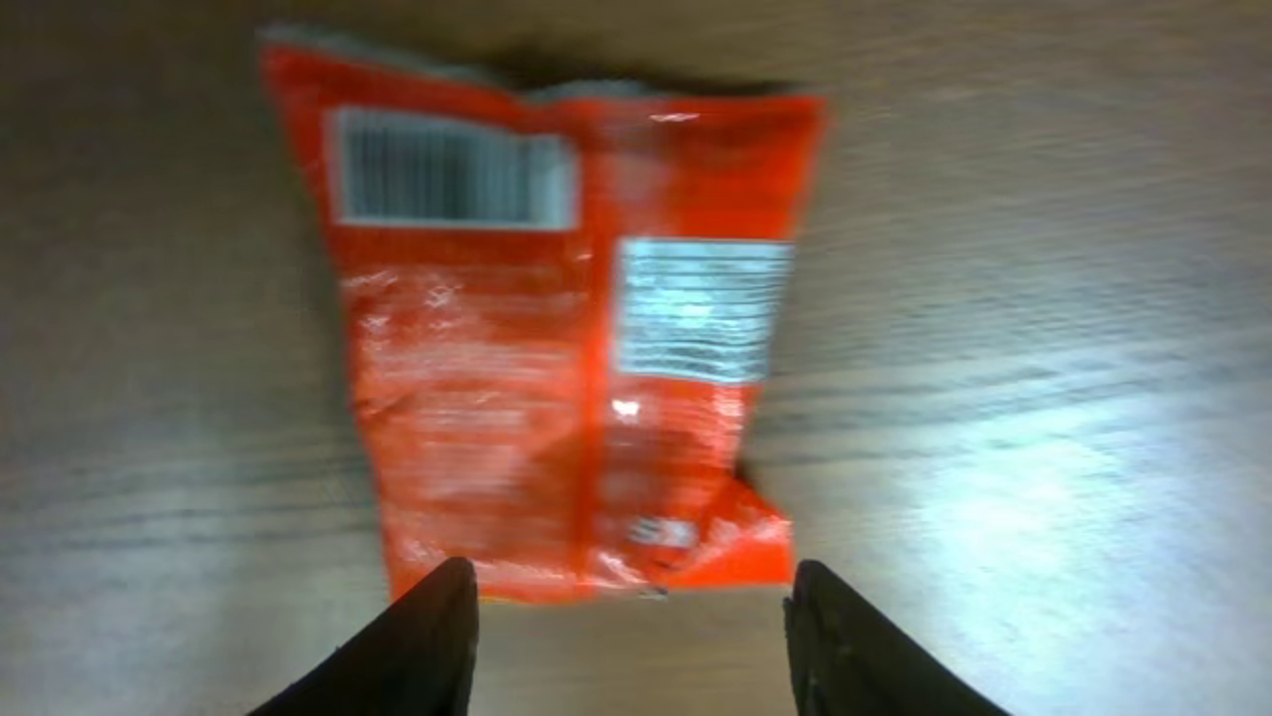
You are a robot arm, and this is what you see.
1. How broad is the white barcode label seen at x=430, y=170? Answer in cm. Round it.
2 centimeters
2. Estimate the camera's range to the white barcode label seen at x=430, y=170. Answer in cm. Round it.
14 centimeters
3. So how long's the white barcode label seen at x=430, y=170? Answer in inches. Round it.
2 inches
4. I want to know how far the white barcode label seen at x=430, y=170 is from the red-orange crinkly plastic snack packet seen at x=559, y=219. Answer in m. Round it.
0.03 meters
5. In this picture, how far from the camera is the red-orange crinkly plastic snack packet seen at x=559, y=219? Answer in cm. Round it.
14 centimeters
